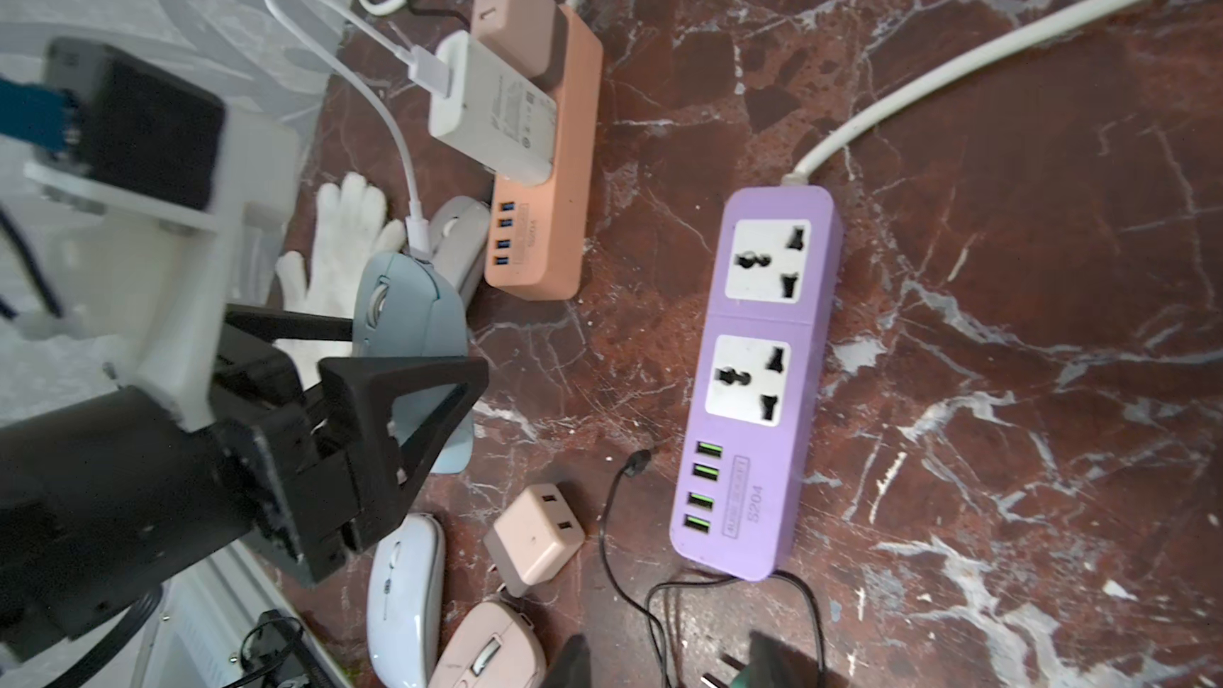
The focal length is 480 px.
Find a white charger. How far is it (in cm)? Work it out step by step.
Location: (493, 120)
Edges: (468, 154), (516, 71)
Span in the image = √((516 − 468)² + (154 − 71)²) = 96 px
Real span ≈ 4.9 cm
Depth = focal length × real span ÷ span in the image = 480 × 4.9 ÷ 96 = 24.5 cm
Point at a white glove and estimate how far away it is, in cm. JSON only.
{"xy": [352, 238], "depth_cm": 40.9}
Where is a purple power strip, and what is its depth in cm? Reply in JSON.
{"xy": [777, 259], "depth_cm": 20.9}
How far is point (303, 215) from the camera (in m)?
0.464
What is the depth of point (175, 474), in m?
0.142
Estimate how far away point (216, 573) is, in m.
0.474
